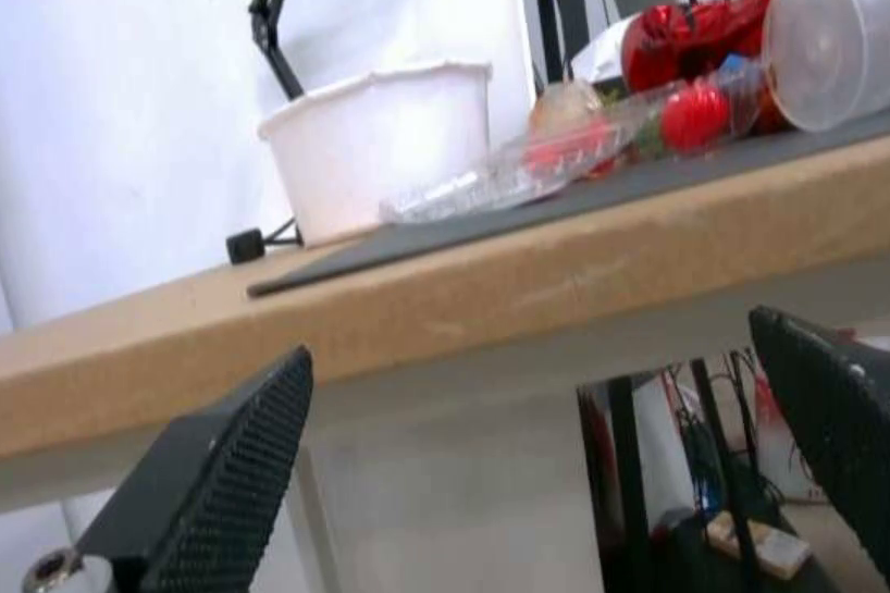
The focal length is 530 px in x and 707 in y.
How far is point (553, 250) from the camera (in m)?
0.162
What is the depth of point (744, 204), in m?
0.155
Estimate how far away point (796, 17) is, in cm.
24.7
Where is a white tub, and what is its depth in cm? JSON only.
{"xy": [358, 141], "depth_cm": 43.5}
